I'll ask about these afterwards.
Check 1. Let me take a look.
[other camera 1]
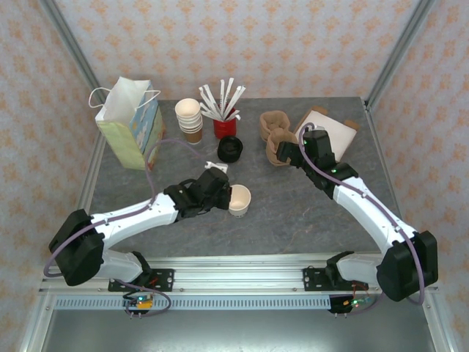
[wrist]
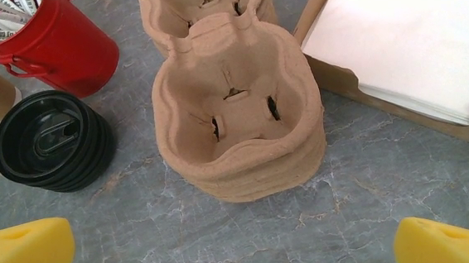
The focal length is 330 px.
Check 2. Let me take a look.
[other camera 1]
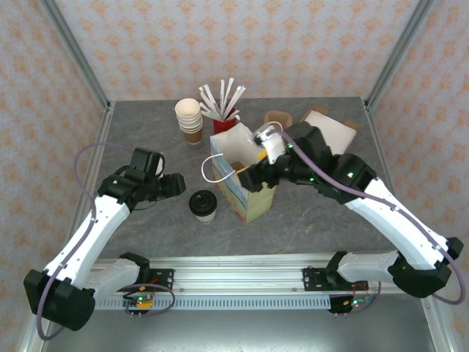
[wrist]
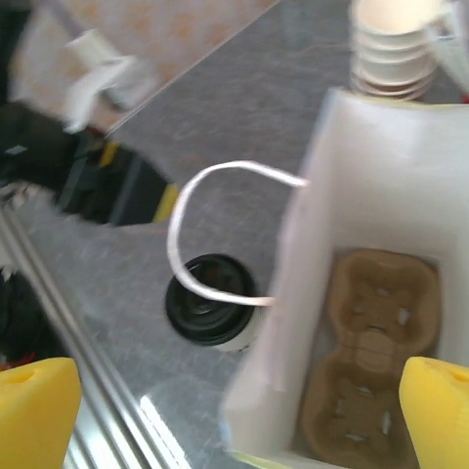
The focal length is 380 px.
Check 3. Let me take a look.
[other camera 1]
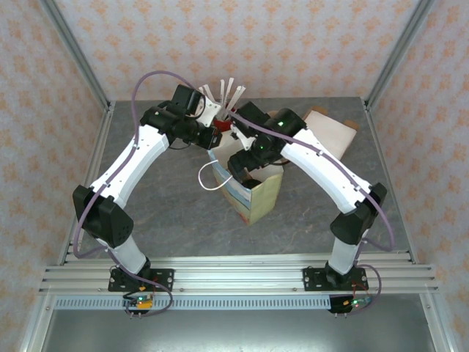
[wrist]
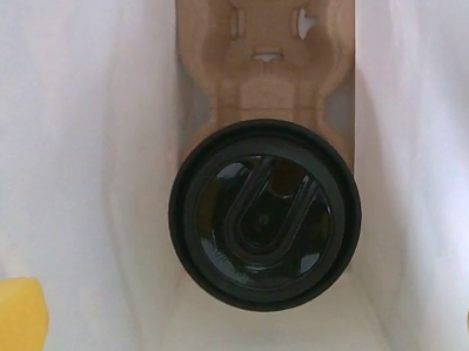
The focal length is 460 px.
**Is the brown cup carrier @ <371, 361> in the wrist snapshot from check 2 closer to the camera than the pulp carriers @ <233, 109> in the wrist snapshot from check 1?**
No.

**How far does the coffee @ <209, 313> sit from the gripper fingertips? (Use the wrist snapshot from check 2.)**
0.249 m.

